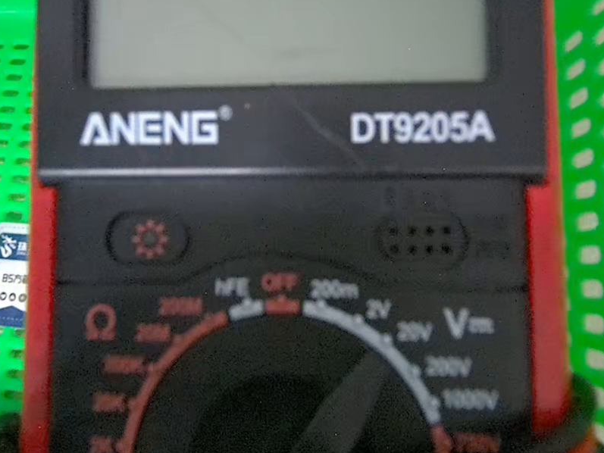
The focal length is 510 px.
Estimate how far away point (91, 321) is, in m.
0.081
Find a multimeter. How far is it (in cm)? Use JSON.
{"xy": [295, 324], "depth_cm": 7.8}
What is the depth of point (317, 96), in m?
0.082
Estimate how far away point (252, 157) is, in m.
0.082
